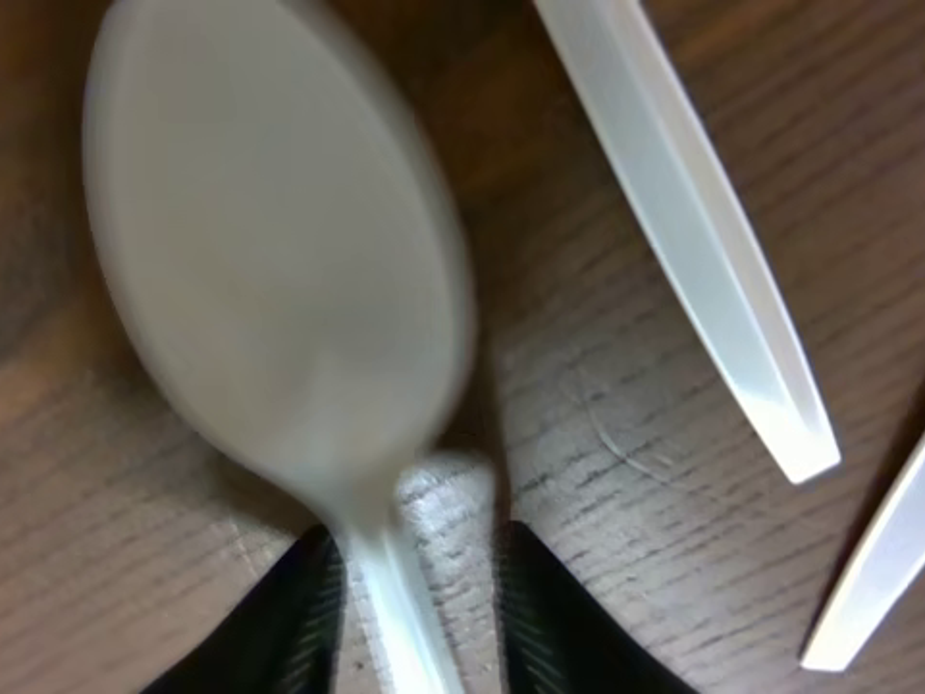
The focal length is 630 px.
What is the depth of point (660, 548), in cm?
10.0
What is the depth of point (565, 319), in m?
0.085
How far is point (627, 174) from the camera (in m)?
0.078
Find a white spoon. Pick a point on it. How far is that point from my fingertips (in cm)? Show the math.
Where the fingertips would meet: at (407, 574), depth ≈ 9.5 cm
White spoon: at (274, 232), depth ≈ 7.5 cm
Forward = object depth − fingertip depth = 7.5 − 9.5 = -2.0 cm
Right of the fingertips ≈ -1.6 cm
Down from the fingertips ≈ -4.8 cm
Distance = √(forward² + right² + down²) = √((-2.0)² + (-1.6)² + (-4.8)²) = 5.4 cm
